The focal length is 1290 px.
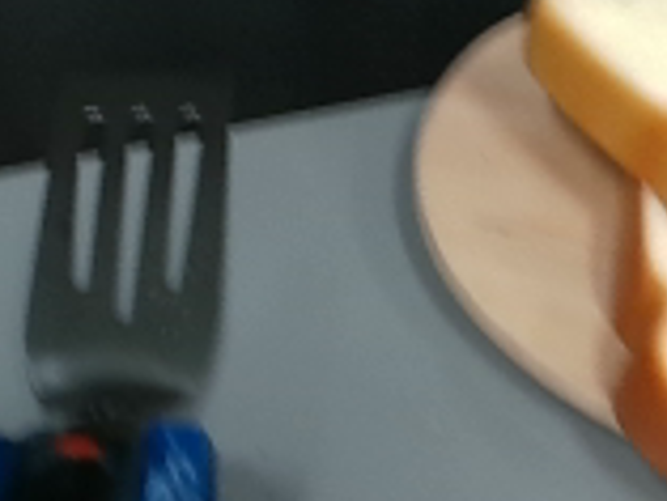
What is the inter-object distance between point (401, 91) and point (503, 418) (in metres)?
0.255

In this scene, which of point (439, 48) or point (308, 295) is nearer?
point (308, 295)

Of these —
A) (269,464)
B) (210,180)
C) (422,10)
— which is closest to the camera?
(269,464)

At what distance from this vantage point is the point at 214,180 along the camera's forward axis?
29.5cm

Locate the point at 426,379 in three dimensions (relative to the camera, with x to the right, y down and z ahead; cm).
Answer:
(1.9, 2.7, 27.1)

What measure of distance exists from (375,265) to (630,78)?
7.0 cm

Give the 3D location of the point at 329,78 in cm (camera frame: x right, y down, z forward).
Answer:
(-0.2, -6.6, 50.4)

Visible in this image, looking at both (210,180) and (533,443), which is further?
(210,180)

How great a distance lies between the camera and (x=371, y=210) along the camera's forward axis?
0.293 m

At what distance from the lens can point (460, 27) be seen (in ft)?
1.548

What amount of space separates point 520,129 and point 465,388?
5.8 cm

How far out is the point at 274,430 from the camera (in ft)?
0.870

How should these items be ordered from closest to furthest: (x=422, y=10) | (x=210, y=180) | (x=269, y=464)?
(x=269, y=464) < (x=210, y=180) < (x=422, y=10)

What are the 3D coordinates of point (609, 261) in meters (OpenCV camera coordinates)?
(0.055, 0.002, 0.267)

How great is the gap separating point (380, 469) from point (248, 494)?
1.06 inches

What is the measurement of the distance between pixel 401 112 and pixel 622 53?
2.79 inches

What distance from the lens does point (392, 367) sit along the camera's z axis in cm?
27.3

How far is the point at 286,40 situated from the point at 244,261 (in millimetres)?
221

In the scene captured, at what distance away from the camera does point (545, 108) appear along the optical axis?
290mm

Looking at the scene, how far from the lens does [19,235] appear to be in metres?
0.288

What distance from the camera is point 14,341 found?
275mm

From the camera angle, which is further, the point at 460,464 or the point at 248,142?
the point at 248,142

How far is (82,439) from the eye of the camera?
22.8 centimetres
